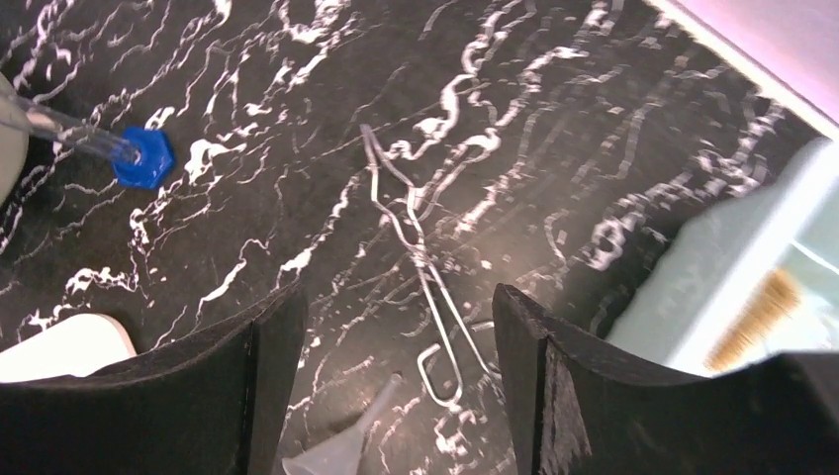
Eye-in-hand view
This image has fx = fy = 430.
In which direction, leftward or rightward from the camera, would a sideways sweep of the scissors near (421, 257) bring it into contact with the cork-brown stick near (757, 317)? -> Rightward
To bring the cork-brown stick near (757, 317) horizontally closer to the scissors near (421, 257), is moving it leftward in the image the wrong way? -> No
